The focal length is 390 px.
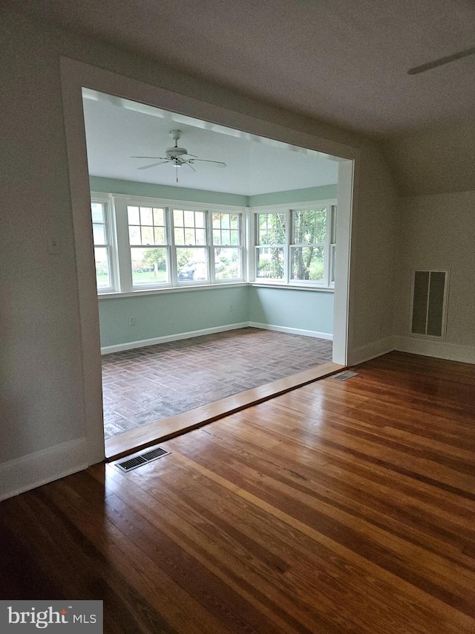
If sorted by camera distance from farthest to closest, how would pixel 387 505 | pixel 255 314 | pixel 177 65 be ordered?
1. pixel 255 314
2. pixel 177 65
3. pixel 387 505

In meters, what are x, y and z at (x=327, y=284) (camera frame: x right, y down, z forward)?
(1.44, -0.52, 6.30)

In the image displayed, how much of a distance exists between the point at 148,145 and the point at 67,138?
1953 millimetres

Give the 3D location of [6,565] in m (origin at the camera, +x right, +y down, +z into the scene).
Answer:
(-0.98, 1.05, 1.67)

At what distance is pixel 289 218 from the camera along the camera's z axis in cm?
668

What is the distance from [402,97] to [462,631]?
10.7 feet

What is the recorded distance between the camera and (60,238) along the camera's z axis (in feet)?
7.28

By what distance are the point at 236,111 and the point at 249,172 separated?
234 centimetres

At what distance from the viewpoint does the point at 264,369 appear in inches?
181

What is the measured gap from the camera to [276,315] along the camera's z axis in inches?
277

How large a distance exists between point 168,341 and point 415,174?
414 cm

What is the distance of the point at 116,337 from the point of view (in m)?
5.68

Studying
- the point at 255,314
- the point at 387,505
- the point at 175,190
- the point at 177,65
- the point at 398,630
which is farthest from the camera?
the point at 255,314

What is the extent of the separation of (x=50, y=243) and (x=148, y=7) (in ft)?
4.16

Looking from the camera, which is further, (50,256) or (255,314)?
(255,314)

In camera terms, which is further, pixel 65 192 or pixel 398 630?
pixel 65 192

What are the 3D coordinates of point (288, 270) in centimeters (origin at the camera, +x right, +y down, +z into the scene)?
(88, -81, 683)

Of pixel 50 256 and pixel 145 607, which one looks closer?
pixel 145 607

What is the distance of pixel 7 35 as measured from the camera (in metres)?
1.93

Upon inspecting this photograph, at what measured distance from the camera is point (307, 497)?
2123mm

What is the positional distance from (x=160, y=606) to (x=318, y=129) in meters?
3.68

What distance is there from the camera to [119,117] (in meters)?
3.15

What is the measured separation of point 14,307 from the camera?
6.84ft
